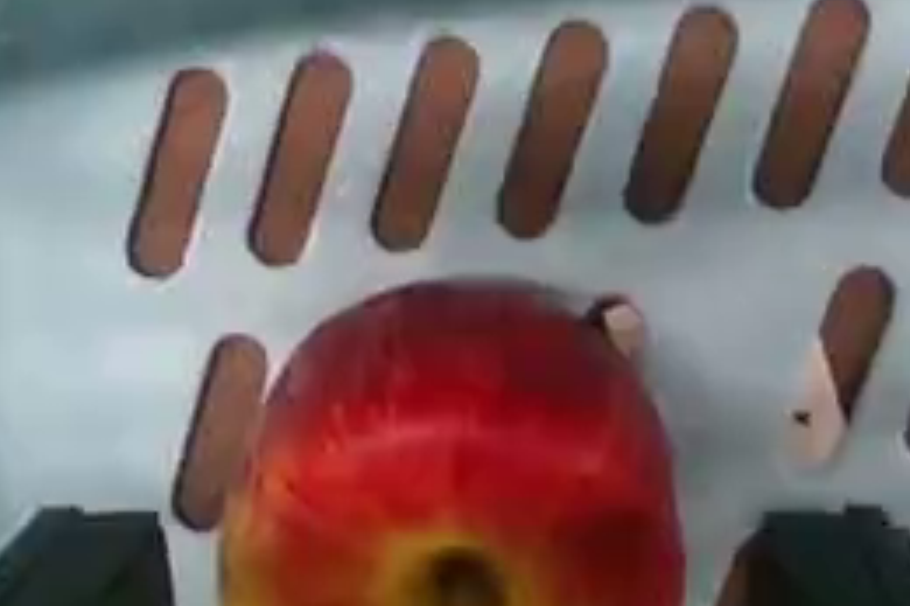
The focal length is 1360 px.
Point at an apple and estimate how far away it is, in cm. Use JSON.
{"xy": [449, 541], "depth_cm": 17.8}
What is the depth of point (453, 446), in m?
0.178
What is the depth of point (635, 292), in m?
0.233
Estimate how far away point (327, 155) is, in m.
0.233
